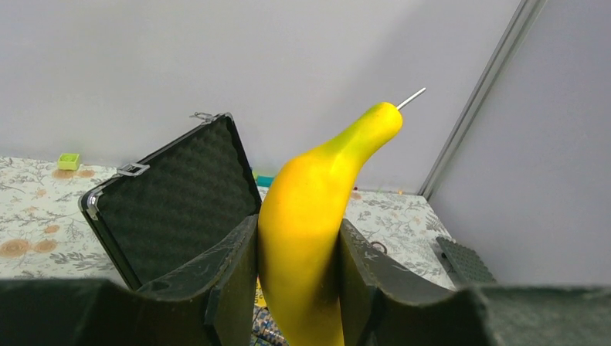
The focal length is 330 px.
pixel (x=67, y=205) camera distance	60.1 cm
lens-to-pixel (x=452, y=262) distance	68.4 cm
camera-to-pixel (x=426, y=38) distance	69.0 cm
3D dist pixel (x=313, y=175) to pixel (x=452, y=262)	66.6 cm
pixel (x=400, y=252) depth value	71.5 cm
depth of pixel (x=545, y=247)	61.4 cm
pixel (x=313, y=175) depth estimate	12.0 cm
